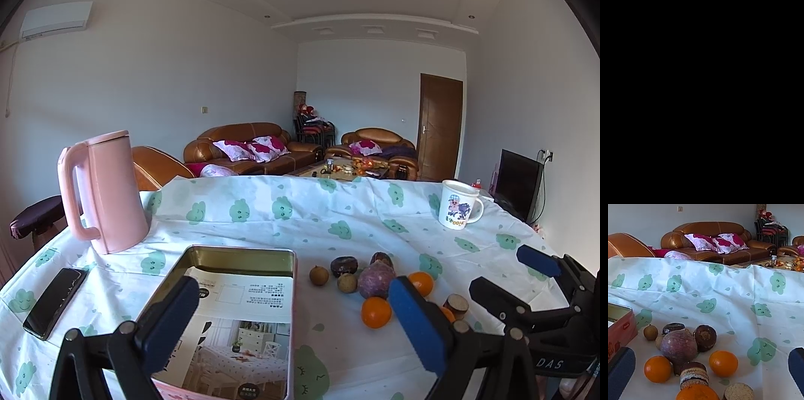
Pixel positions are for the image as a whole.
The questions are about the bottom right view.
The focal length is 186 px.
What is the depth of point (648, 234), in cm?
262.1
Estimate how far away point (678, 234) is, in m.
2.705
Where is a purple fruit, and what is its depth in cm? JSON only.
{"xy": [680, 347], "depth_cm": 23.2}
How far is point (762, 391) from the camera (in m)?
0.206
